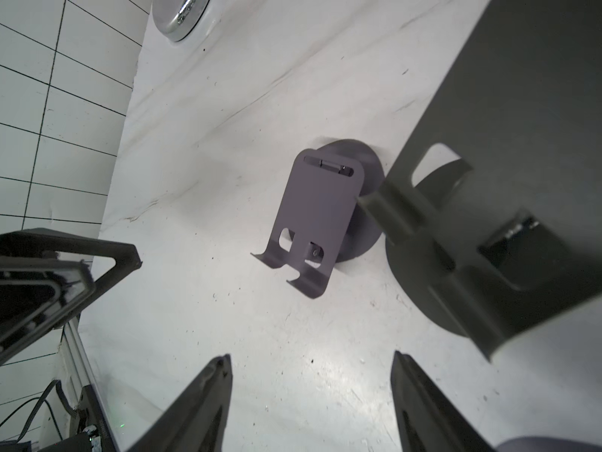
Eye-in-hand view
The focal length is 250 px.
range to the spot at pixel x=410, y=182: 8.4 cm
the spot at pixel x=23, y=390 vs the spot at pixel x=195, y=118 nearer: The spot at pixel x=195, y=118
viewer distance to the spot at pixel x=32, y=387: 54.7 cm
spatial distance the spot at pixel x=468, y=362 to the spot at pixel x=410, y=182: 10.0 cm
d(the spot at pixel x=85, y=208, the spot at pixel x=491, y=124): 68.2 cm
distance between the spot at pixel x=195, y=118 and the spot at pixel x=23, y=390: 66.1 cm
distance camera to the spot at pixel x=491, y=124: 6.2 cm
